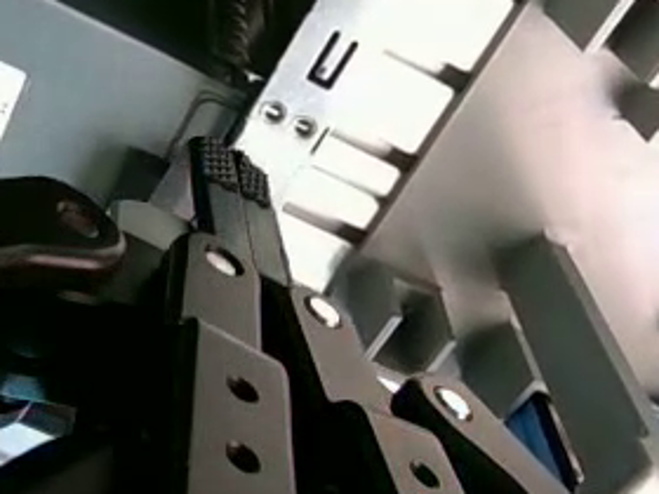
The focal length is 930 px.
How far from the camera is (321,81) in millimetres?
188

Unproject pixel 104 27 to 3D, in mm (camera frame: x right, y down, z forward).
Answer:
(-47, -47, 193)

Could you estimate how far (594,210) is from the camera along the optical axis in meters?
0.409

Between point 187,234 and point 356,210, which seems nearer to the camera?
point 187,234

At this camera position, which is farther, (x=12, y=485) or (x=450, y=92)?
(x=450, y=92)

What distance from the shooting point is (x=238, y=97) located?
0.204 m

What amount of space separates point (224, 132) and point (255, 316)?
10.0cm

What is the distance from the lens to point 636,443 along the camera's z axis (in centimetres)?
30.5

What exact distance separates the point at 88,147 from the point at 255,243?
83 millimetres

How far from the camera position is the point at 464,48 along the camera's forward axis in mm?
371

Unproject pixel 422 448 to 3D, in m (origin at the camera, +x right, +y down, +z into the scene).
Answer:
(0.010, 0.022, 0.104)

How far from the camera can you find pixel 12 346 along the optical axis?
10.5cm

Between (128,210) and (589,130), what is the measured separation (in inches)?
11.44

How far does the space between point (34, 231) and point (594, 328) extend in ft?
0.942

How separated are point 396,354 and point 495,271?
57mm

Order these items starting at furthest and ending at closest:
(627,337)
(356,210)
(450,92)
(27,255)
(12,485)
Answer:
(627,337) > (356,210) > (450,92) > (27,255) > (12,485)

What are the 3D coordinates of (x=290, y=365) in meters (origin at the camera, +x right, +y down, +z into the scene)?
(-0.005, 0.015, 0.118)

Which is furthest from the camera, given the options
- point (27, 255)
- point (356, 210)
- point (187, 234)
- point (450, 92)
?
point (356, 210)

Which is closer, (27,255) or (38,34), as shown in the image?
(27,255)

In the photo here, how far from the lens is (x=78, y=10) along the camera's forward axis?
191 mm

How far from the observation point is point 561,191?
403mm

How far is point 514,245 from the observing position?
41.5 cm

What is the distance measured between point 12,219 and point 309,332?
4.1cm
